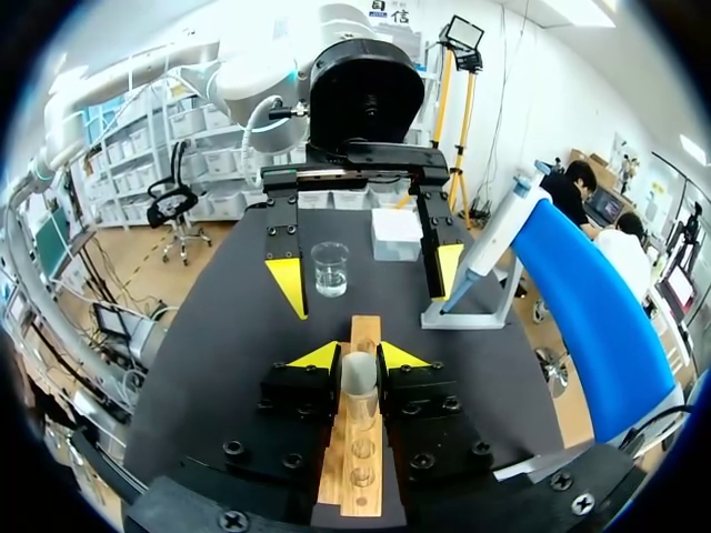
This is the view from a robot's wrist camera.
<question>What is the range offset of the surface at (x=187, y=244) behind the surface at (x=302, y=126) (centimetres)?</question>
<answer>About 145.7 cm.</answer>
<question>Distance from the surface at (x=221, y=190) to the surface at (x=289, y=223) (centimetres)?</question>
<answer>About 225.9 cm.</answer>
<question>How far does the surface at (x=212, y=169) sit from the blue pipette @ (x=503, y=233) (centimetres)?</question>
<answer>About 217.9 cm.</answer>
